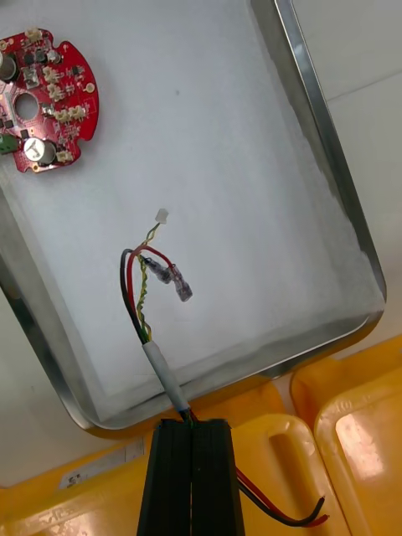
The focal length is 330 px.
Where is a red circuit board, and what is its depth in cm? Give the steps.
Pixel: (69, 80)
Endpoints: (49, 32), (49, 169)
Apparent size = 169 - 32 = 137 px
True size: about 9.1 cm
Distance from the camera = focal length * true size / apparent size = 330 * 9.1 / 137 = 21.9 cm
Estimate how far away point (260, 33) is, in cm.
24.2
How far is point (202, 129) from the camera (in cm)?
25.0
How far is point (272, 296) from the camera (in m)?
0.270
